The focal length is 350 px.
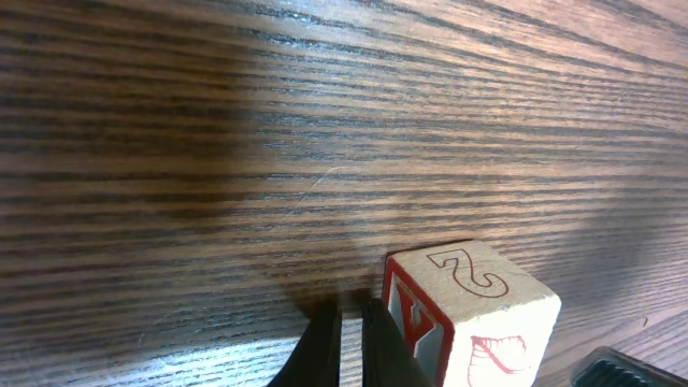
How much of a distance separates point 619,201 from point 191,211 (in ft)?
0.469

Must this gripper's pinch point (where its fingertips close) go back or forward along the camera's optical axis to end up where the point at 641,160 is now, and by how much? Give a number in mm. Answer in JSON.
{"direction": "forward", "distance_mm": 27}

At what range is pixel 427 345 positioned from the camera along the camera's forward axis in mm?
80

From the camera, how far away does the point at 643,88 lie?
10.9cm

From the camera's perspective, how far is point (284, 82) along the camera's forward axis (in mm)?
69

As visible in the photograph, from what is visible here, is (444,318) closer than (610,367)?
Yes

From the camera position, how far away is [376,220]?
0.090 meters

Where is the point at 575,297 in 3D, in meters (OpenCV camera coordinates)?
(0.093, 0.041, 0.140)

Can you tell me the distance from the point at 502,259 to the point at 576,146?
0.149 ft

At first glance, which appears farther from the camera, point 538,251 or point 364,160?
point 538,251

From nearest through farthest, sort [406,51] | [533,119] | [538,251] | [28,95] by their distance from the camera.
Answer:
[28,95] < [406,51] < [533,119] < [538,251]

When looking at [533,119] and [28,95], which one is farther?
[533,119]

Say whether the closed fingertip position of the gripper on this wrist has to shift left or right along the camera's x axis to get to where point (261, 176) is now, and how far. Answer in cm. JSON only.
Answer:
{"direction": "left", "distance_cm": 1.7}

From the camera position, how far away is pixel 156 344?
3.15 inches

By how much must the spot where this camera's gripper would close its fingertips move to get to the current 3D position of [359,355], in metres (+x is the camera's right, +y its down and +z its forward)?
(0.005, 0.015, 0.011)

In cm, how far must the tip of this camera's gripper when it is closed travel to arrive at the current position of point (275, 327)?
1.8

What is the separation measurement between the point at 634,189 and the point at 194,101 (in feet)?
0.490

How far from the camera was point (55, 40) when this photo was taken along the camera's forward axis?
0.178ft

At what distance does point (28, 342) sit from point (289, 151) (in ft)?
0.214

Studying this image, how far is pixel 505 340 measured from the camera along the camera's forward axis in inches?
3.11

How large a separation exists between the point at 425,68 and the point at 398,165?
0.023 metres

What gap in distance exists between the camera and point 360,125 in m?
0.078

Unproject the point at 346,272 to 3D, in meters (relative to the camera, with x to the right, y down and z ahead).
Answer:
(0.000, 0.021, 0.092)

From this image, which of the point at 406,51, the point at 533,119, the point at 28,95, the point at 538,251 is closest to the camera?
the point at 28,95

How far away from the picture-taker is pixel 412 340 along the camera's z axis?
85mm

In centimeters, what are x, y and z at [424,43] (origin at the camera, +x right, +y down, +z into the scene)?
(1.7, -3.3, 7.7)

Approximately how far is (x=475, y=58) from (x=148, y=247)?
8.4 centimetres
